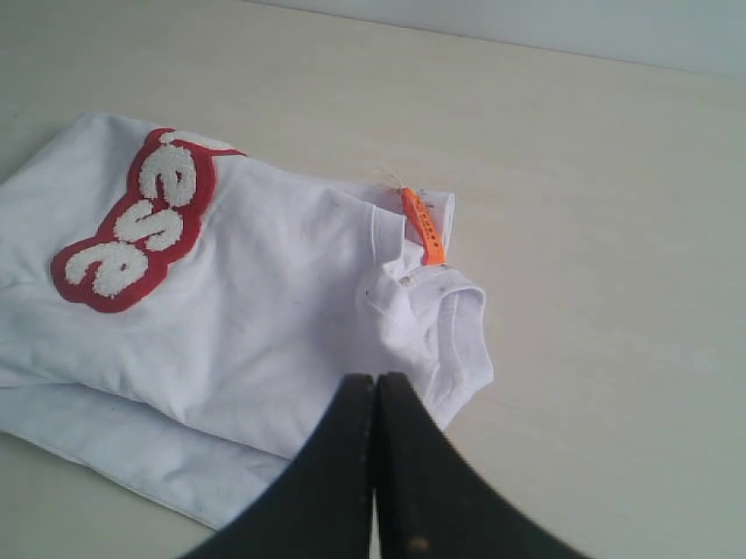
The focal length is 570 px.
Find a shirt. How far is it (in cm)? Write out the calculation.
Location: (279, 315)
Edges: (189, 516), (274, 166)
Apparent size = √((274 − 189)² + (516 − 166)²) = 360 px
Physical size ≈ 20.1 cm
Depth = focal length × physical size / apparent size = 570 × 20.1 / 360 = 31.8 cm
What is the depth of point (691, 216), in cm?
39.0
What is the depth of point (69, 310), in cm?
32.5
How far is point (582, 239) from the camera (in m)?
0.381
